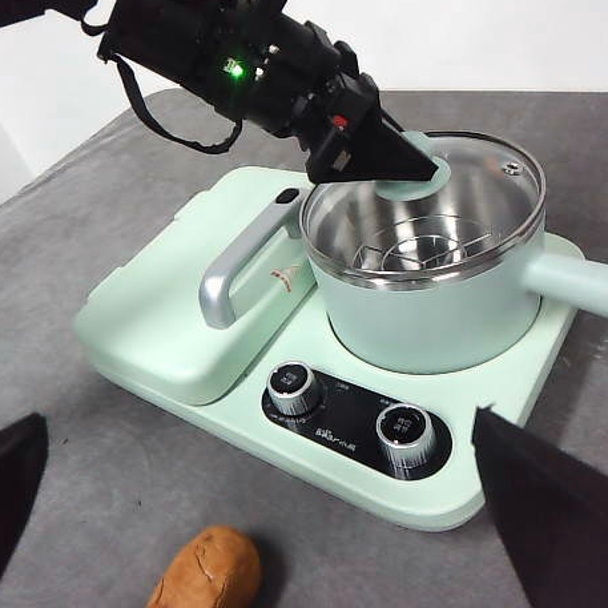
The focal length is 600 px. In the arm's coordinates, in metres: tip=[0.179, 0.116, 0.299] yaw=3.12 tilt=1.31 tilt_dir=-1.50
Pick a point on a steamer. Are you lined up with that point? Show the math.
Steamer: pixel (429, 309)
Spot straight below the gripper: below the picture
Error right in the picture: about 0.056 m
Error up in the picture: about 0.202 m
Picture right, in the arm's axes = (cos(yaw), sin(yaw)) = (cos(3.12), sin(3.12)) = (-1.000, 0.022)
Picture up, in the arm's axes = (-sin(yaw), cos(yaw)) = (-0.022, -1.000)
Move = error right * picture right + error up * picture up = 0.056 * (-1.000, 0.022) + 0.202 * (-0.022, -1.000) = (-0.060, -0.201) m
New position = tip + move = (0.179, 0.116) + (-0.060, -0.201) = (0.119, -0.085) m
Distance to move = sqrt((-0.060)^2 + (-0.201)^2) = 0.210 m
Lined up (within 0.02 m)? 0.210 >= 0.02, so no
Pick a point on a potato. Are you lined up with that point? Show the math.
Potato: pixel (208, 572)
Spot straight below the gripper: below the picture
Error right in the picture: about -0.108 m
Error up in the picture: about 0.103 m
Picture right, in the arm's axes = (cos(yaw), sin(yaw)) = (cos(3.12), sin(3.12)) = (-1.000, 0.022)
Picture up, in the arm's axes = (-sin(yaw), cos(yaw)) = (-0.022, -1.000)
Move = error right * picture right + error up * picture up = -0.108 * (-1.000, 0.022) + 0.103 * (-0.022, -1.000) = (0.106, -0.105) m
New position = tip + move = (0.179, 0.116) + (0.106, -0.105) = (0.285, 0.011) m
Distance to move = sqrt(0.106^2 + (-0.105)^2) = 0.149 m
Lined up (within 0.02 m)? 0.149 >= 0.02, so no
